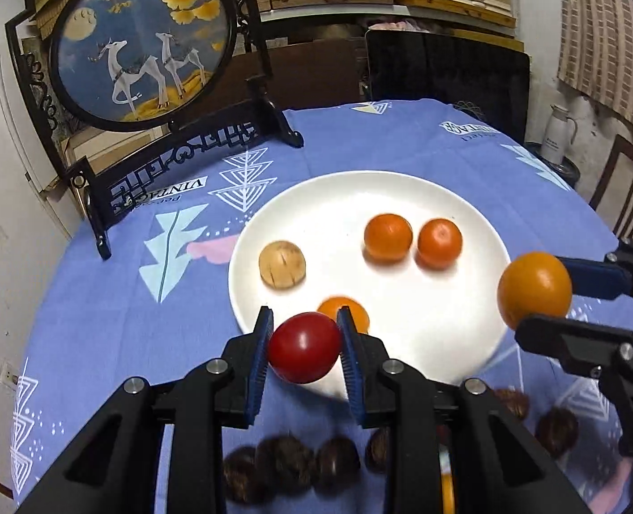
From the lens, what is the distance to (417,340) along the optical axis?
0.199m

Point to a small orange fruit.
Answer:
(353, 311)

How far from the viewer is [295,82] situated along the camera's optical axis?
3.205 feet

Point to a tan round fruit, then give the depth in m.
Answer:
(281,265), 0.225 m

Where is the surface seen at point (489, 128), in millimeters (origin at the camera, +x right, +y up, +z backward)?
(381, 274, -466)

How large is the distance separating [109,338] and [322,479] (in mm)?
248

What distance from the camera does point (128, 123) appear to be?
300mm

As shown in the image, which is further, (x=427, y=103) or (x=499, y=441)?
(x=427, y=103)

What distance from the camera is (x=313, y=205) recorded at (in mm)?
304

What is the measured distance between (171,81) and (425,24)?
1.268 m

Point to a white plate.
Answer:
(420, 194)

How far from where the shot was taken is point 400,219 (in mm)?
237

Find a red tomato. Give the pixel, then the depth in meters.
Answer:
[305,347], 0.094 meters

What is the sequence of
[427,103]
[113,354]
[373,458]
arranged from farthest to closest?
[427,103] → [113,354] → [373,458]

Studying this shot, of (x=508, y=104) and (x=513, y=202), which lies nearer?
(x=513, y=202)

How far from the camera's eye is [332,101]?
3.453 ft

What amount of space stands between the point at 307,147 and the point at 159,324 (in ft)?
1.202

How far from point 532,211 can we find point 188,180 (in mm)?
536

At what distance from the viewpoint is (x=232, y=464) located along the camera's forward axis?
13.3 centimetres

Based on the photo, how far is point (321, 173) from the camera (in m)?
0.386

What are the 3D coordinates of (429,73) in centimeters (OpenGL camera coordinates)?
(50.3, 78.8, -92.8)
